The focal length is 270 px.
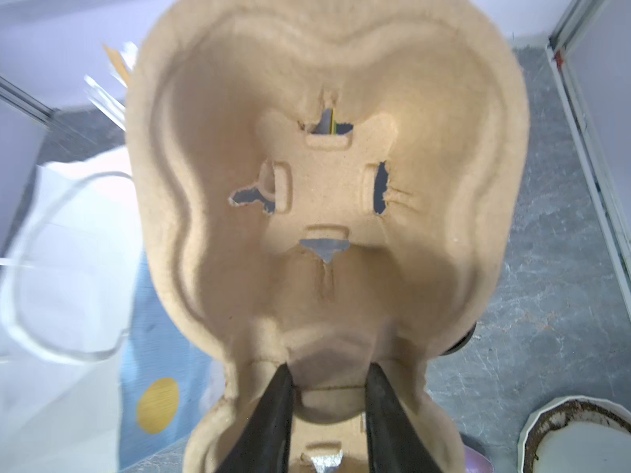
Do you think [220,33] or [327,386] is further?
[327,386]

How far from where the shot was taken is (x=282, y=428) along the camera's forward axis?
7.3 centimetres

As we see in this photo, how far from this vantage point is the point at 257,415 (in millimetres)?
71

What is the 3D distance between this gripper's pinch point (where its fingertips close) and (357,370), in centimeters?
1.3

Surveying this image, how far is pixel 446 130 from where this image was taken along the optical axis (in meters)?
0.077

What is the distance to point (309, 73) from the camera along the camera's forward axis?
73 mm

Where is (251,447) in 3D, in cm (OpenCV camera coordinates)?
(-1.4, 4.5, 6.3)

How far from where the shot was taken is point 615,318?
1.090 ft

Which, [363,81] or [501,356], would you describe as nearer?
[363,81]

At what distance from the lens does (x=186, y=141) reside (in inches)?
2.88

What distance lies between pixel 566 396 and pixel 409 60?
1.473ft

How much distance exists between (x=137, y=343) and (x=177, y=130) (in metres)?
0.161

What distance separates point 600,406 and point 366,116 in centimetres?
45.2

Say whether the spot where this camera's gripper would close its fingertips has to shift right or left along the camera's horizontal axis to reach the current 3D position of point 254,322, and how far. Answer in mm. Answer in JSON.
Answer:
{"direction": "left", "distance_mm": 25}

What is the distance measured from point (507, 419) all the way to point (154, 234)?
44.1 centimetres

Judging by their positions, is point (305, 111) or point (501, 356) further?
point (501, 356)

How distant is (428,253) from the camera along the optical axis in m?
0.091

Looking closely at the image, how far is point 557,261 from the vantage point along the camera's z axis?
36.3 centimetres

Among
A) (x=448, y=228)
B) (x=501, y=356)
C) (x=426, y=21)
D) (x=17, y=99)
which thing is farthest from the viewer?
(x=17, y=99)

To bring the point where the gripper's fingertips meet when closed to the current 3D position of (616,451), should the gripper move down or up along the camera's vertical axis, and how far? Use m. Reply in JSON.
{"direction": "down", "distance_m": 0.139}

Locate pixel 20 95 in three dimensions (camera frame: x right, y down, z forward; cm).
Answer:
(-70.8, -31.9, 66.4)

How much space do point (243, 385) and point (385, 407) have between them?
0.160ft

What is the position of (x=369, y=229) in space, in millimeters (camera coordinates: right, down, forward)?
(24, -3, 114)

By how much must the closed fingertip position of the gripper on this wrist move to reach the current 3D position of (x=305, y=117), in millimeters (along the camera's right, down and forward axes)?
(-7, -89, 2)

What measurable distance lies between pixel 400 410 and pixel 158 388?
0.181 metres

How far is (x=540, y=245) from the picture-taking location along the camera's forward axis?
14.69 inches

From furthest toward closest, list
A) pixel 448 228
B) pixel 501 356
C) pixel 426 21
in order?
pixel 501 356, pixel 448 228, pixel 426 21
